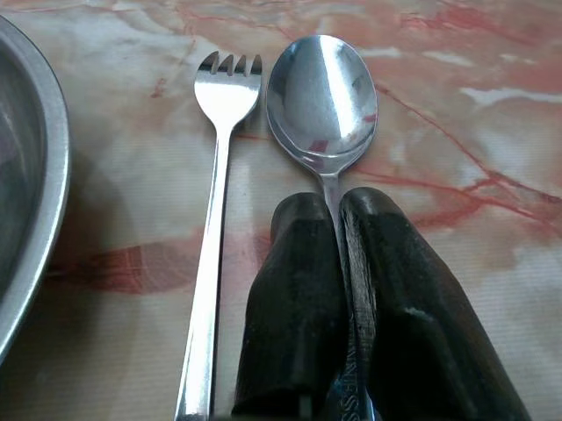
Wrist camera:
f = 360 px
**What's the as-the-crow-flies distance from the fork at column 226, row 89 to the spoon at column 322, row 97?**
3.7 cm

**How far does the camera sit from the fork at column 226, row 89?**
12.5 cm

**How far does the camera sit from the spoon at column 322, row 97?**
13.5 cm

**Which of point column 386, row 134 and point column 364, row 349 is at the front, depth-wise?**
point column 364, row 349

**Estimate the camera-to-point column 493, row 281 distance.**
10.6 cm

